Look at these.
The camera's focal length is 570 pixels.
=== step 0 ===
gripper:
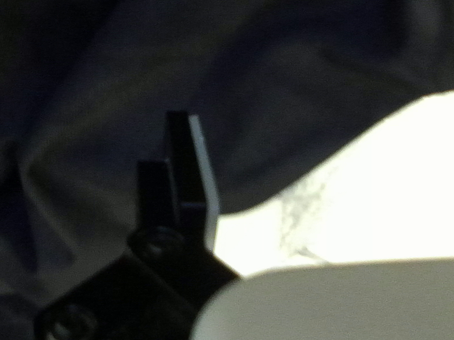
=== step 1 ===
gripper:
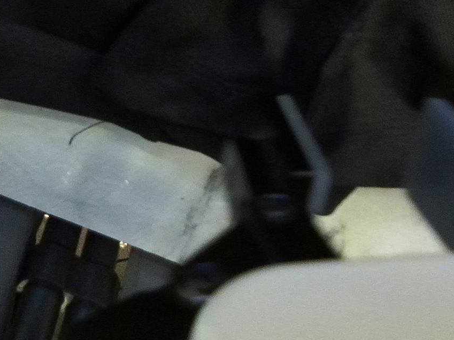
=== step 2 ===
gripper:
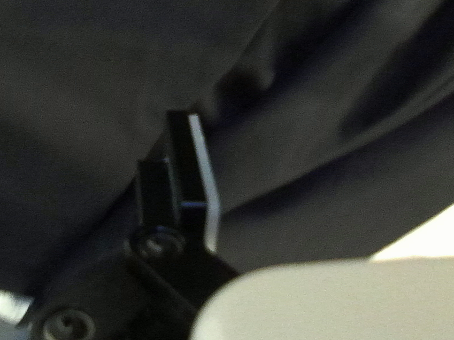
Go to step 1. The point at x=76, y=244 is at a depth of 0.285 m.
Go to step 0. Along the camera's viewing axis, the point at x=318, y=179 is 0.245 m out.
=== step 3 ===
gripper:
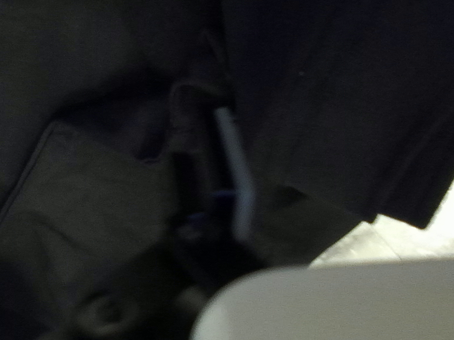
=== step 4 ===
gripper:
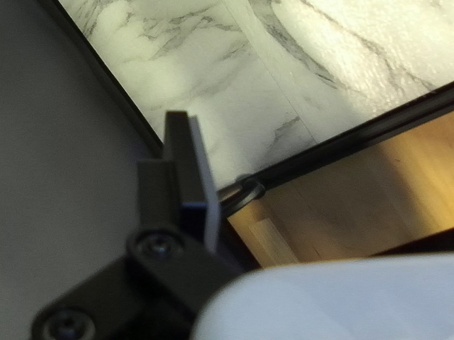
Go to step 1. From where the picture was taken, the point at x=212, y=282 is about 0.100 m away.
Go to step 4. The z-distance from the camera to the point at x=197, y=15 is 0.624 m.
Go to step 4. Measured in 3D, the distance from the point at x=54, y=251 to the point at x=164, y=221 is 0.420 m.
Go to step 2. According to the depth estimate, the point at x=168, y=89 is 0.211 m from the camera.
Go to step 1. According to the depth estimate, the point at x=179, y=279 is 0.106 m from the camera.
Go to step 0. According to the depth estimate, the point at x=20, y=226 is 0.238 m from the camera.
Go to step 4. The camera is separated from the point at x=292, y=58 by 0.633 m.
